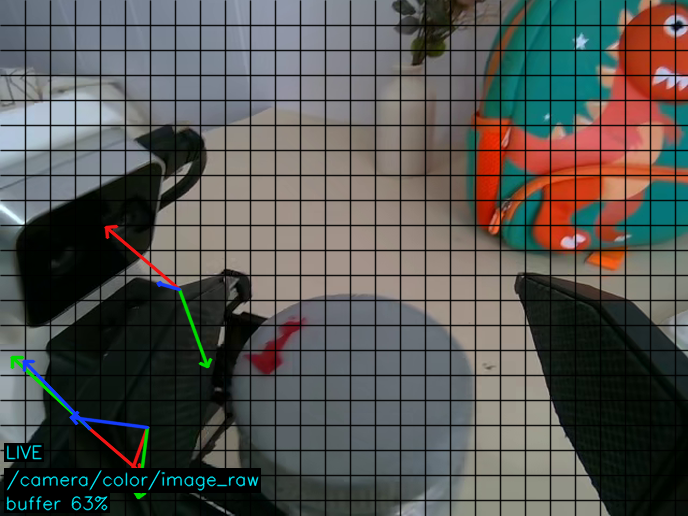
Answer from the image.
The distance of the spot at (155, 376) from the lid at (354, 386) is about 3.7 cm.
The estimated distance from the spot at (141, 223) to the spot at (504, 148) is 33.4 cm.
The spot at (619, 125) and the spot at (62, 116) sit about 39.8 cm from each other.
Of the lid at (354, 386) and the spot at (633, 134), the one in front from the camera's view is the lid at (354, 386).
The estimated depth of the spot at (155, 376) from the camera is 6.4 cm.
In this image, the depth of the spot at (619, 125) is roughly 34.9 cm.
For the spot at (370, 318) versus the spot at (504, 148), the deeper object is the spot at (504, 148).
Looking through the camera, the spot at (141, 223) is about 12.3 cm away.
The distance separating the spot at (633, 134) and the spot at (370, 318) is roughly 36.6 cm.
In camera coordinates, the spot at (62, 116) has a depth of 10.2 cm.
